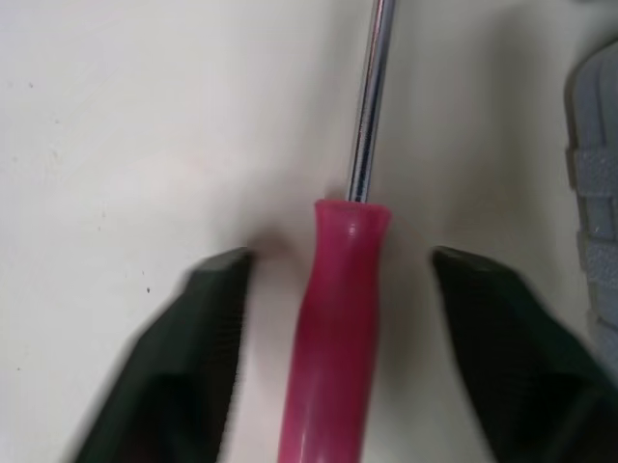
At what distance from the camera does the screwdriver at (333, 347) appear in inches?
Roughly 3.6 inches
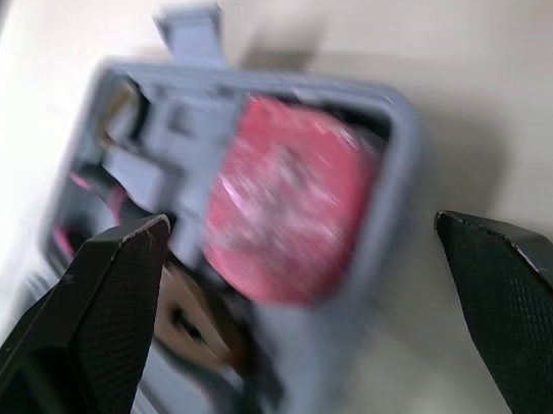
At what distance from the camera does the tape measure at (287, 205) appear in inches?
Roughly 4.4 inches
